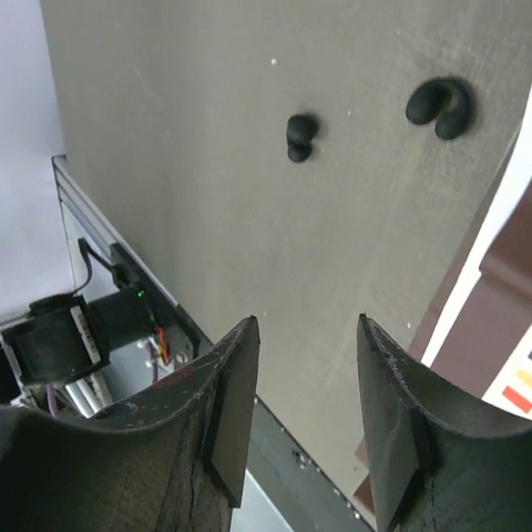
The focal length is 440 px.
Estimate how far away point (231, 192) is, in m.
0.33
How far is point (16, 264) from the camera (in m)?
0.71
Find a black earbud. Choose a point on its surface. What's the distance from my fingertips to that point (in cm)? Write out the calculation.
Where the fingertips would meet: at (308, 328), depth: about 14.9 cm
Black earbud: at (441, 93), depth: about 17.9 cm
Ahead = object depth - fingertip depth = 17.9 - 14.9 = 3.0 cm
Right of the fingertips: about 5.5 cm
Down from the fingertips: about -9.3 cm
Straight-line distance = sqrt(ahead^2 + right^2 + down^2) = sqrt(3.0^2 + 5.5^2 + (-9.3)^2) = 11.2 cm
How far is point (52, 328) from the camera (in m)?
0.41
